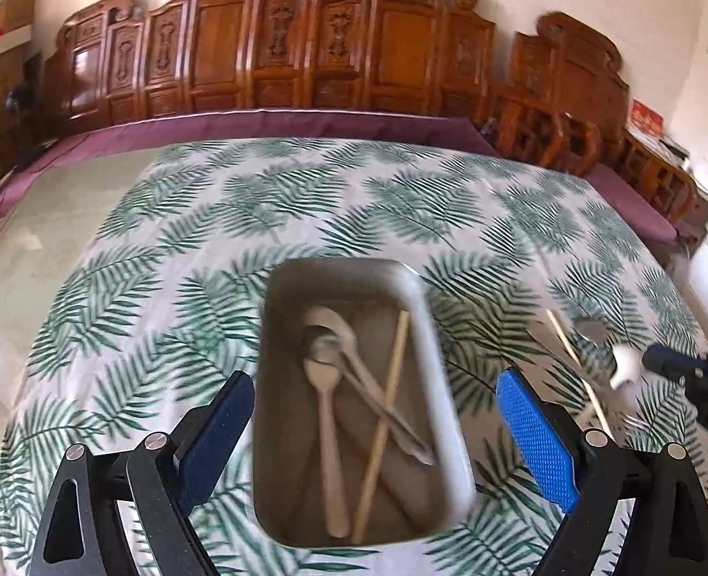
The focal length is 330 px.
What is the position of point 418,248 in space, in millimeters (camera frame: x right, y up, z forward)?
(75, 46, 368)

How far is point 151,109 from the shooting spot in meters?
0.994

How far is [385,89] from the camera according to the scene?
1.038 m

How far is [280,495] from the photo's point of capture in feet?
0.590

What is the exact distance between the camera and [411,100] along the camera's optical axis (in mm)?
1060

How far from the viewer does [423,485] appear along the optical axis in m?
0.194

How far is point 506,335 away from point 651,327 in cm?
26.7

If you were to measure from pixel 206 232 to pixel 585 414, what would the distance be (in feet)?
1.475

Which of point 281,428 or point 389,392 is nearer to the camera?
point 281,428

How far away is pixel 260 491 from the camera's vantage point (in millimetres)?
161

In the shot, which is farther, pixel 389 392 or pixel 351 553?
pixel 389 392

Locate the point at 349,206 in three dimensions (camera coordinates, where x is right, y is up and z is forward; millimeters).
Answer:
(-6, 105, 415)

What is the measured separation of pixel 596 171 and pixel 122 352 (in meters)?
1.495

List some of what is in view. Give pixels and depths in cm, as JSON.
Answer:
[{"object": "grey tray", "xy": [446, 400], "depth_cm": 19.1}, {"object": "tabletop", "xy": [166, 268], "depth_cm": 31.5}, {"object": "white spoon", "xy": [626, 365], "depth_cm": 24.5}, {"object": "metal spoon", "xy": [591, 331], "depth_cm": 29.3}]

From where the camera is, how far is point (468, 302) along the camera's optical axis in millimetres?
315

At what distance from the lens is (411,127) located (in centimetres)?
95.7

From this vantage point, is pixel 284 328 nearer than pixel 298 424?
No

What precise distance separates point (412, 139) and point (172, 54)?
101.7 cm
